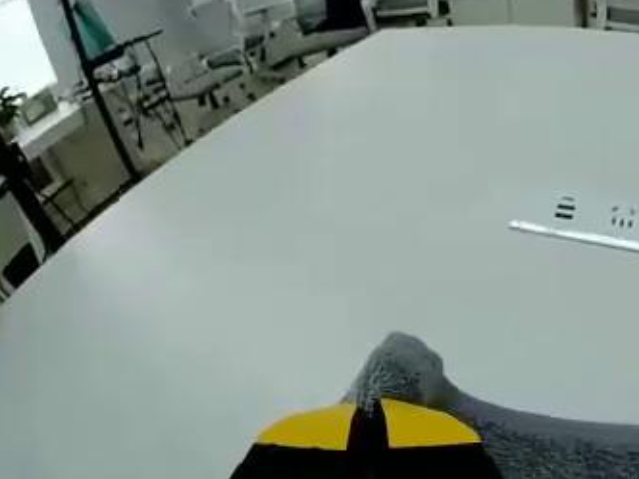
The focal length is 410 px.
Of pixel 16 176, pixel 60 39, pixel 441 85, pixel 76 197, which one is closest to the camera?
pixel 441 85

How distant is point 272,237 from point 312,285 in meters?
0.071

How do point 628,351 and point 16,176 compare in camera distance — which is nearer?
point 628,351

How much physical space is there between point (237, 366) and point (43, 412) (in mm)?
170

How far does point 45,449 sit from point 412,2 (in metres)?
2.740

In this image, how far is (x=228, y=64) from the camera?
9.311 feet

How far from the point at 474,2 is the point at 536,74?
2.125m

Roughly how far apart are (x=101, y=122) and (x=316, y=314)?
80.36 inches

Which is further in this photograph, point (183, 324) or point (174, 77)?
point (174, 77)

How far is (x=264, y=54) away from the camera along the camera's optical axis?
325.5cm

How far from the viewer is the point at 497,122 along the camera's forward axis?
36.2 cm

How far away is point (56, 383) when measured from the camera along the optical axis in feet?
0.830

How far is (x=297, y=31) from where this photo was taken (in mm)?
2688

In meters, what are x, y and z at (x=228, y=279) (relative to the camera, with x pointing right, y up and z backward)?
(-0.067, -0.030, -0.293)

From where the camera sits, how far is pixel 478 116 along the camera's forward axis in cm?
38.2

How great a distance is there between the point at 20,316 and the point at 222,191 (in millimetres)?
267

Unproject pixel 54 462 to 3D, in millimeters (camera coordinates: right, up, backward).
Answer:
(-178, -148, -196)

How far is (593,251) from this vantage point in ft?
0.686

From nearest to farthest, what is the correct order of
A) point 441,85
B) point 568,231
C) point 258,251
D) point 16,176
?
point 568,231, point 258,251, point 441,85, point 16,176

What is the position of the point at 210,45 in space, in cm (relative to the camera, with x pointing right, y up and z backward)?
(-91.1, 155.8, -295.2)

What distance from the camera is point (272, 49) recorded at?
3.049 meters

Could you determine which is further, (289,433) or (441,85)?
(441,85)

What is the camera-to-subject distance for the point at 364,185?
1.111 ft
